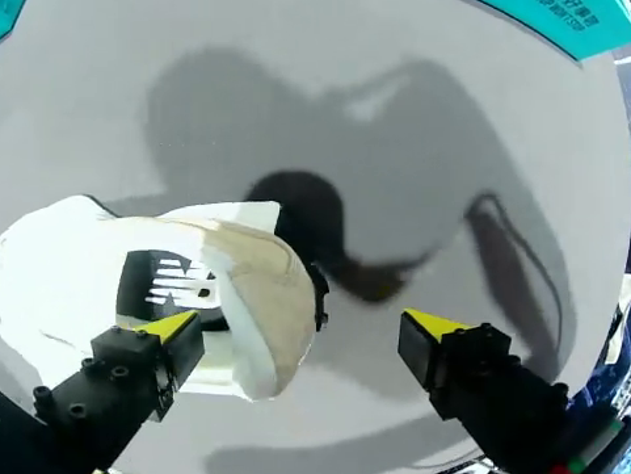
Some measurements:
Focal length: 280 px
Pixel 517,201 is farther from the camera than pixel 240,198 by 3 cm.
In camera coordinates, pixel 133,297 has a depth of 18 cm.
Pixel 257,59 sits 16 cm from the camera.
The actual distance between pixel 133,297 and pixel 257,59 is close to 20 cm.
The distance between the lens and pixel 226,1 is 15 cm.
